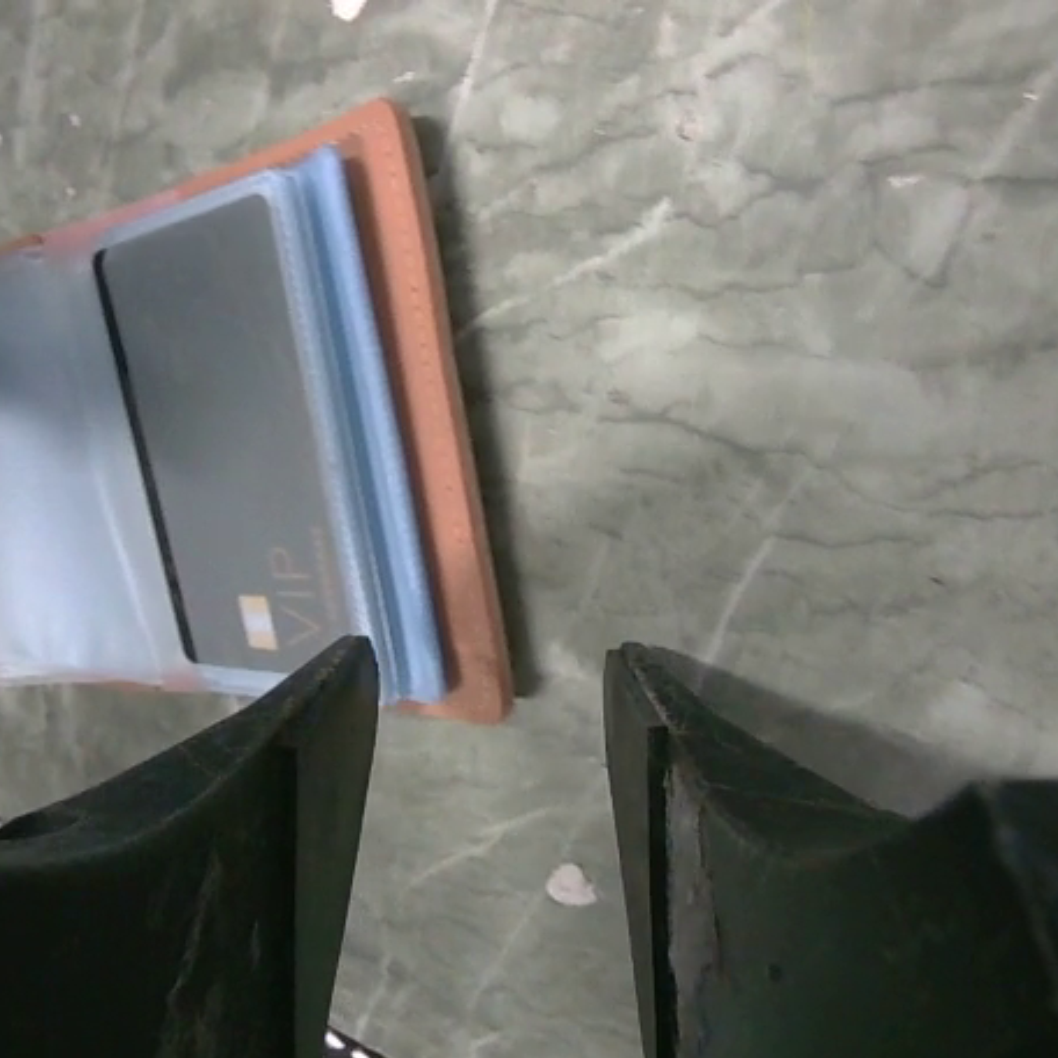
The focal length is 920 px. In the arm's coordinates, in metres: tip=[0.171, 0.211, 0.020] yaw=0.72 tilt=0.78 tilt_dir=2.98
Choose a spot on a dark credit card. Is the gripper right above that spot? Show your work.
Dark credit card: at (200, 325)
Going straight down, the gripper lands at: (545, 629)
Error right in the picture ≈ -0.064 m
Error up in the picture ≈ 0.050 m
Picture right, in the arm's axes = (cos(yaw), sin(yaw)) = (cos(0.72), sin(0.72)) = (0.752, 0.659)
Picture up, in the arm's axes = (-sin(yaw), cos(yaw)) = (-0.659, 0.752)
Move = error right × picture right + error up × picture up = -0.064 × (0.752, 0.659) + 0.050 × (-0.659, 0.752) = (-0.081, -0.005) m
Target = tip + move = (0.171, 0.211) + (-0.081, -0.005) = (0.090, 0.206) m
Length of the move = √((-0.081)² + (-0.005)²) = 0.081 m
Lined up (within 0.02 m)? 0.081 ≥ 0.02, so no
